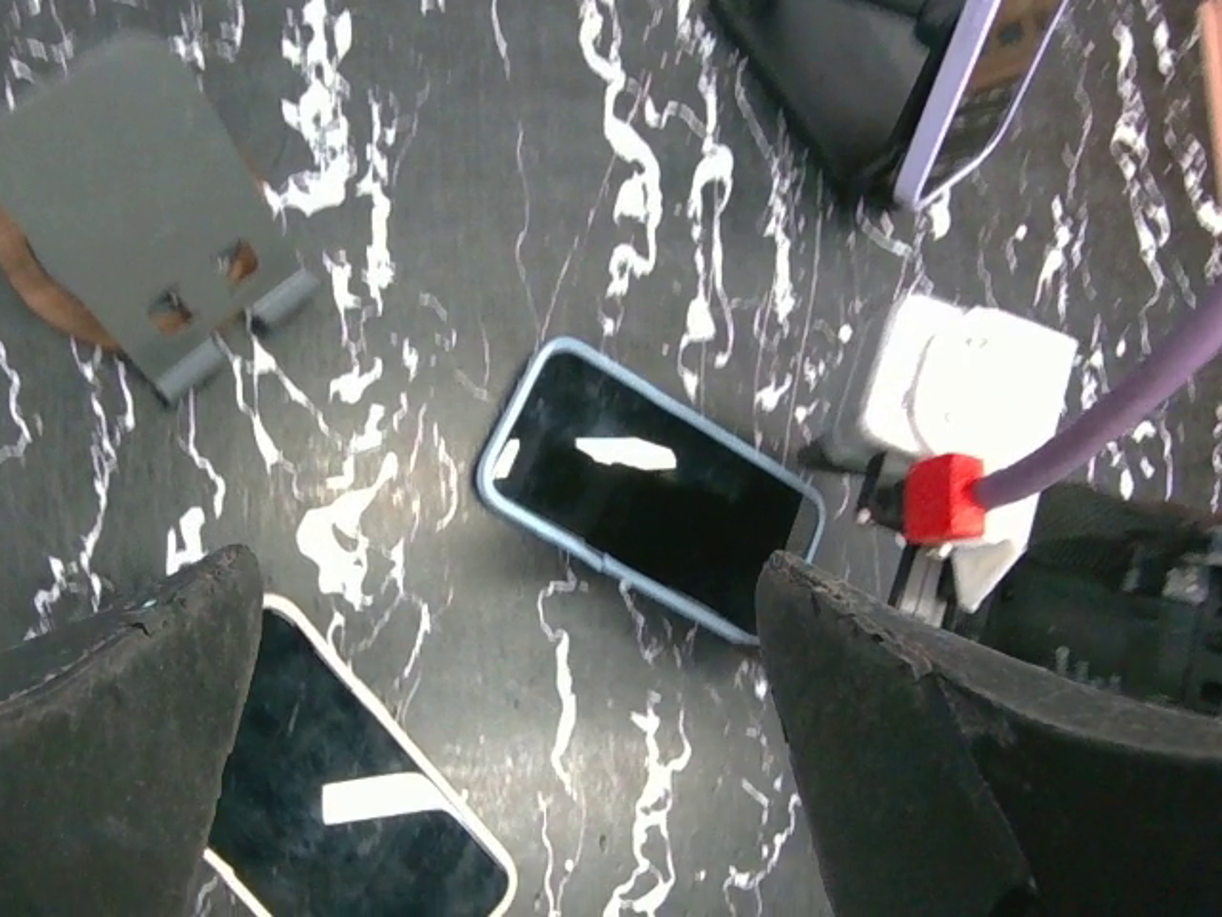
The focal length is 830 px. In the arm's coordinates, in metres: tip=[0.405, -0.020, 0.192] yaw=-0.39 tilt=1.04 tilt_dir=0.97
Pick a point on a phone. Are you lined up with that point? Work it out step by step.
Phone: pixel (615, 472)
Going straight down, the gripper lands at: (358, 566)
Gap right in the image ≈ 0.103 m
Gap up in the image ≈ 0.038 m
Image right, in the arm's axes = (cos(yaw), sin(yaw)) = (cos(-0.39), sin(-0.39)) = (0.925, -0.380)
Image up, in the arm's axes = (-sin(yaw), cos(yaw)) = (0.380, 0.925)
Move = gap right · image right + gap up · image up = 0.103 · (0.925, -0.380) + 0.038 · (0.380, 0.925) = (0.110, -0.004) m
Goal = tip + move = (0.405, -0.020) + (0.110, -0.004) = (0.515, -0.024) m
Distance to move = √(0.110² + (-0.004)²) = 0.110 m
Lined up (within 0.02 m)? 0.110 ≥ 0.02, so no
